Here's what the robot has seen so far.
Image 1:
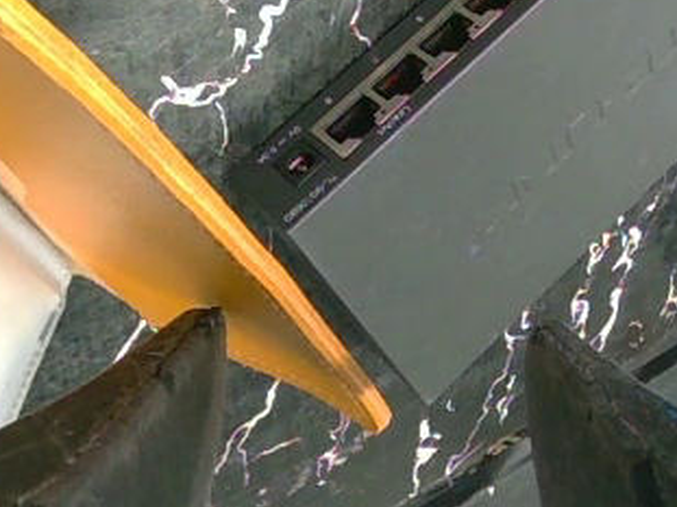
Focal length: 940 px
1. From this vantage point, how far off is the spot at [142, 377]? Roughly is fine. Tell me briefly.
11 cm from the camera.
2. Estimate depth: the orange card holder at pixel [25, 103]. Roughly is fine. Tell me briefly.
Close to 12 cm.
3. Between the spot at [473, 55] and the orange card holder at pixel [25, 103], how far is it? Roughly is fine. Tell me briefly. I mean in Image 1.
approx 11 cm
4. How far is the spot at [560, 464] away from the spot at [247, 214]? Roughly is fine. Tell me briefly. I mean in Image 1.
Straight line: 12 cm.
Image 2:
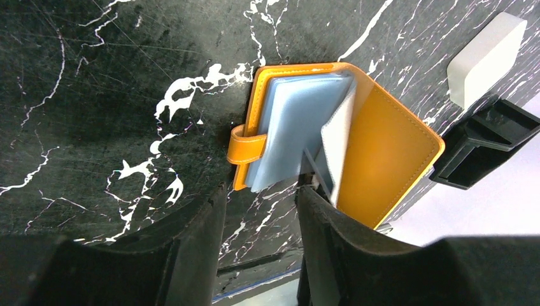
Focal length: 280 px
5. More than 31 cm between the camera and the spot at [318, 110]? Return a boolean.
false
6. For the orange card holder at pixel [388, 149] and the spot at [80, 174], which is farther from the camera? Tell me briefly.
Farther: the orange card holder at pixel [388, 149]
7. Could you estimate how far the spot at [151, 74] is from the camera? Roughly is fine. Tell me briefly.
Estimated at 12 cm.
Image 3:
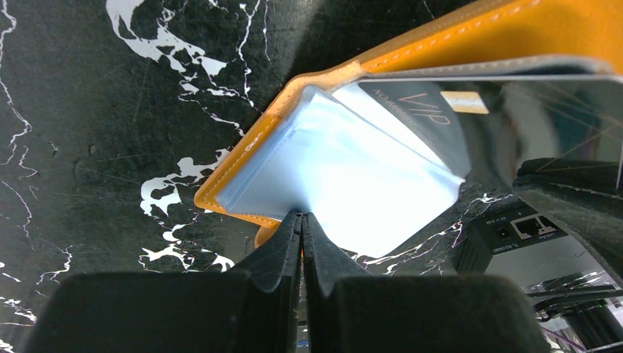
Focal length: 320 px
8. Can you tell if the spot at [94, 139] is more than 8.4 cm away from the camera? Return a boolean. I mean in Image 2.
true
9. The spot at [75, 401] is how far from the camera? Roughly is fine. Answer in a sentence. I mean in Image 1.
Its depth is about 11 cm.
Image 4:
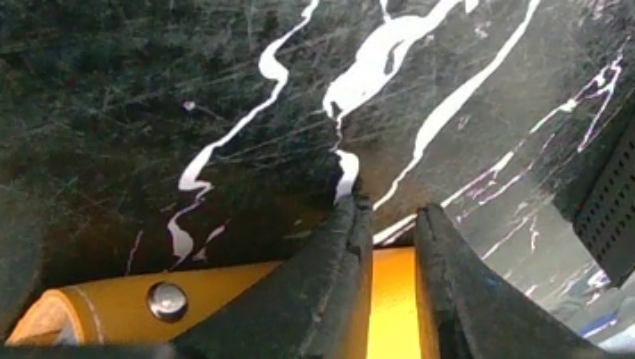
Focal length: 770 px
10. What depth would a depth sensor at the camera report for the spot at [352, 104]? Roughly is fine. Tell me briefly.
12 cm or so.
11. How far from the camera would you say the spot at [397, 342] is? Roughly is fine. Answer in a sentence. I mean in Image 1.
The camera is 25 cm from the spot at [397, 342].
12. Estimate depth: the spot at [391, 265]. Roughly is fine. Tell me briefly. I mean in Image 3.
Maybe 24 cm.
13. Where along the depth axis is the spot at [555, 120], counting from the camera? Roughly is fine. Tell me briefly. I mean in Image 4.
Estimated at 17 cm.
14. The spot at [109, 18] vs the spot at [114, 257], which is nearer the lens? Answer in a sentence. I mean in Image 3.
The spot at [109, 18] is closer.
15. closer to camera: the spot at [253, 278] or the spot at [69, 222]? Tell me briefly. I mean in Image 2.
the spot at [69, 222]
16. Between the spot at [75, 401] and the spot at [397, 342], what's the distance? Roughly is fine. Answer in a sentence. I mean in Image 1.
I'd say 15 cm.
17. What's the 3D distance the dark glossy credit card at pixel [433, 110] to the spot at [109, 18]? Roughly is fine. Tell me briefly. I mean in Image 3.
Best guess: 9 cm.
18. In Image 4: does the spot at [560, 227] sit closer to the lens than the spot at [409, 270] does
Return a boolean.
false
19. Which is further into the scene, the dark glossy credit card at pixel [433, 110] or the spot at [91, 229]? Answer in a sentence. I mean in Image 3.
The farther one is the spot at [91, 229].
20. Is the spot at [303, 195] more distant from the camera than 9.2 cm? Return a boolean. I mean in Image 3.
true
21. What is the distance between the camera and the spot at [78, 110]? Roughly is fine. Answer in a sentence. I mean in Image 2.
The camera is 12 cm from the spot at [78, 110].
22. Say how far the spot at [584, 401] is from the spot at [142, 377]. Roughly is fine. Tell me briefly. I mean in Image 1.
roughly 5 cm
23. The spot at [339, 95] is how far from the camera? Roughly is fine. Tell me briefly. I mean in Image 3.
Somewhere near 10 cm.
